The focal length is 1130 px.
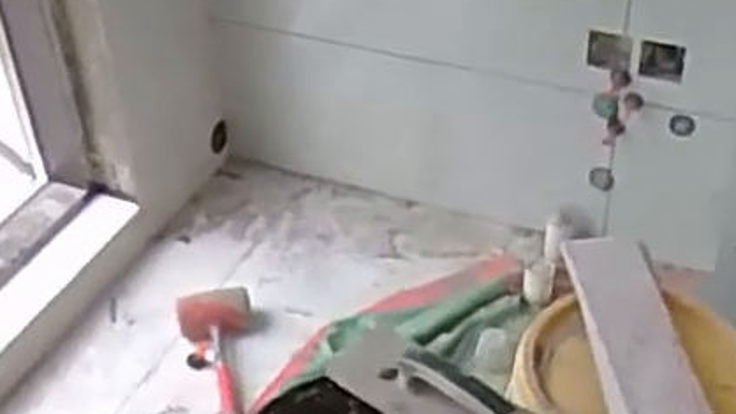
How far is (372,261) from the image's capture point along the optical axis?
2152mm

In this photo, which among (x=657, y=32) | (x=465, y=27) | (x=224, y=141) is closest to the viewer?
(x=657, y=32)

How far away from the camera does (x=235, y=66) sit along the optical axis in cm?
230.3

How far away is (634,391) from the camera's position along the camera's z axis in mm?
1363

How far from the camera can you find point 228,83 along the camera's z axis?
232.1 centimetres

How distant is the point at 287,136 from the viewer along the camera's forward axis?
2310 mm

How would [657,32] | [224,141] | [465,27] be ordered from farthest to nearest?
[224,141] > [465,27] > [657,32]

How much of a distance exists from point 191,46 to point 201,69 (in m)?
0.05

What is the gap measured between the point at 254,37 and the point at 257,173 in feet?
0.93

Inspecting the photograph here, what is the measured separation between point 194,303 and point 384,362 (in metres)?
0.71

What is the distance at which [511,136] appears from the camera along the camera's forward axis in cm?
210.9

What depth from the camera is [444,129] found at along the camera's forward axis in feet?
7.13

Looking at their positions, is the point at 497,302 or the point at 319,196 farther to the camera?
the point at 319,196

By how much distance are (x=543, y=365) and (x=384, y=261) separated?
73.5 cm

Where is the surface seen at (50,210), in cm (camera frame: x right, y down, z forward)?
(-58.9, 0.7, 209.3)

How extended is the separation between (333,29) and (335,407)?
1002mm

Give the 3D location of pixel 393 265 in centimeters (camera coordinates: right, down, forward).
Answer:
(4.8, 11.0, 213.2)

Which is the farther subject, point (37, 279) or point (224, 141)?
point (224, 141)

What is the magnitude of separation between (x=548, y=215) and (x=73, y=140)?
3.035 ft

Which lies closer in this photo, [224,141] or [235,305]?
[235,305]

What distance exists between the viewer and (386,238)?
7.189 ft

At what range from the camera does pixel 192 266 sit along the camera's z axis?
2128 millimetres

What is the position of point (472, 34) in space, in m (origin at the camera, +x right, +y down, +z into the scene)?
(0.191, -0.315, 2.062)
